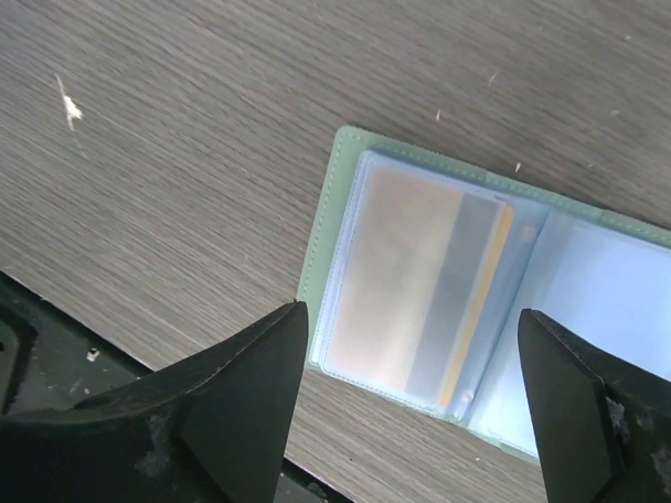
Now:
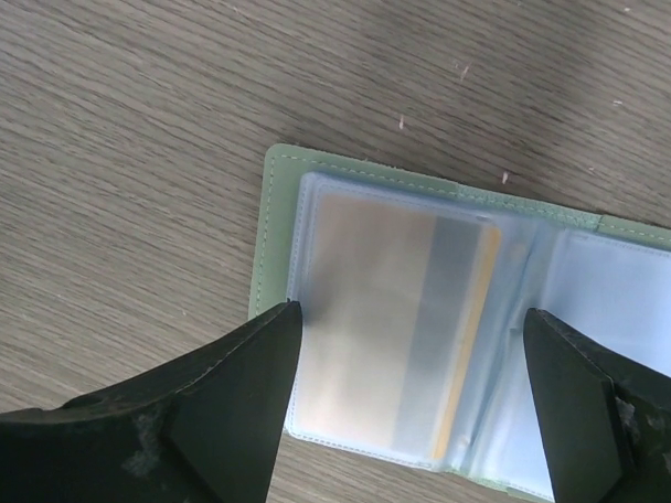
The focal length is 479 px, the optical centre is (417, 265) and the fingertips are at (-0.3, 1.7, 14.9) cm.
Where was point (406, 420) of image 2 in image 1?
[419, 368]
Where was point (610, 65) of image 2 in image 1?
[611, 81]
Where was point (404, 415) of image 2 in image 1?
[418, 363]
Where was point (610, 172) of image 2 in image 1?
[606, 170]
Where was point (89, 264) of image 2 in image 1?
[179, 209]
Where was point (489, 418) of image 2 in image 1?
[491, 378]
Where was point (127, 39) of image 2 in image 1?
[235, 34]
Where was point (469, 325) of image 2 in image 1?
[480, 293]
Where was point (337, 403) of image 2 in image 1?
[363, 344]
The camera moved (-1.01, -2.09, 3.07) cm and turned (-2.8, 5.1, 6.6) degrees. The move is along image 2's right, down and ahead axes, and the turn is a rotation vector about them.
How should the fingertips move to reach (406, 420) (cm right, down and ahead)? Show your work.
Same point in image 1: (419, 368)
Lens distortion: small
Without the rotation = (419, 368) rotated by (2.8, -5.1, -6.6) degrees = (387, 346)
Parallax in y = 346 - 420 = -74 px
Pixels from centre = 346 - 265 = 81 px
Depth = (focal length × move down - pixels from centre × move ahead) / parallax = (479 × (-2.09) - 81 × 3.07) / (-74) = (-1001.11 - 248.67) / (-74) = -1249.78 / (-74) = 16.9 cm
Right of the camera = (x - centre x) × depth / focal length = (406 - 417) × 16.9 / 479 = -0.4 cm
Down from the camera = (y - centre y) × depth / focal length = (420 - 265) × 16.9 / 479 = 5.5 cm
From the fingertips = (right, down, depth) - fingertips = (-0.4, 5.5, 16.9) - (-0.3, 1.7, 14.9) = (-0.1, 3.8, 2.0) cm
Between the fingers? no
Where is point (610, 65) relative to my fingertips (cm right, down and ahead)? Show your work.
Same point in image 1: (611, 81)
Lens distortion: small
Without the rotation = (611, 81) rotated by (2.8, -5.1, -6.6) degrees = (543, 41)
Parallax in x = 543 - 610 = -67 px
Pixels from centre = 543 - 417 = 126 px
Depth = (focal length × move right - pixels from centre × move ahead) / parallax = (479 × (-1.01) - 126 × 3.07) / (-67) = (-483.79 - 386.82) / (-67) = -870.61 / (-67) = 13.0 cm
Right of the camera = (x - centre x) × depth / focal length = (610 - 417) × 13.0 / 479 = 5.2 cm
Down from the camera = (y - centre y) × depth / focal length = (65 - 265) × 13.0 / 479 = -5.4 cm
From the fingertips = (right, down, depth) - fingertips = (5.2, -5.4, 13.0) - (-0.3, 1.7, 14.9) = (5.5, -7.1, -1.9) cm
Between the fingers? no
